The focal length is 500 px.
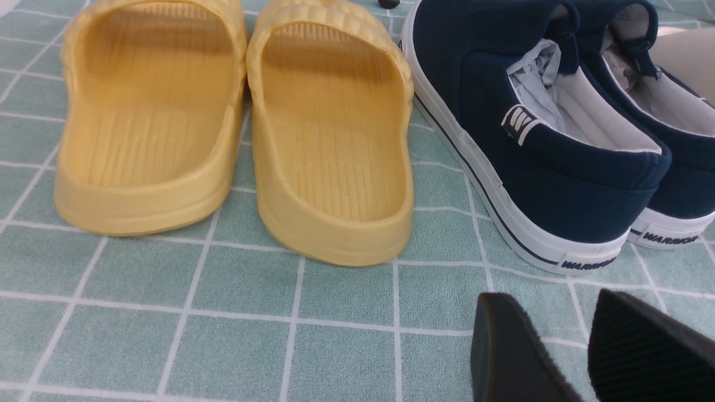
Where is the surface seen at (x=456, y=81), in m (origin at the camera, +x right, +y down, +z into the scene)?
(0.066, -0.086, 0.343)

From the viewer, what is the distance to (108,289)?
0.264 meters

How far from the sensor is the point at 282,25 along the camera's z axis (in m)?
0.333

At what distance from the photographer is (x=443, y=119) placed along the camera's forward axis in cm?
36.7

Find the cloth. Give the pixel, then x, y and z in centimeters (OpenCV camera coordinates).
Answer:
[251,334], at (-5.6, 6.6, 26.0)

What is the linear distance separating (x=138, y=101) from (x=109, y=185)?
0.247 ft

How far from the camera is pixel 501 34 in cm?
32.2

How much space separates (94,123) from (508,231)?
0.269 meters

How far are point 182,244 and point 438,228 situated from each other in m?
0.159

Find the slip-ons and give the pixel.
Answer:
(536, 167)

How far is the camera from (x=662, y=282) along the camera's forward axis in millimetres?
340

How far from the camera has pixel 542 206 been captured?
0.295 meters

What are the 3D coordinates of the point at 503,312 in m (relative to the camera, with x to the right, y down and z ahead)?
(0.029, 0.021, 0.102)

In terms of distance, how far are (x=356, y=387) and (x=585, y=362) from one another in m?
0.131

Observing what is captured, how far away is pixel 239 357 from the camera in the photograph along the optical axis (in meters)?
0.251

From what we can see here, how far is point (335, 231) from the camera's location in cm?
27.8

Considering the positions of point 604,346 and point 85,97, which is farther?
point 85,97

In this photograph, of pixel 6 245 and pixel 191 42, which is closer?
pixel 6 245

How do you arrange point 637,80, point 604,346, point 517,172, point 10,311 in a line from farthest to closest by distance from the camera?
point 637,80, point 517,172, point 10,311, point 604,346
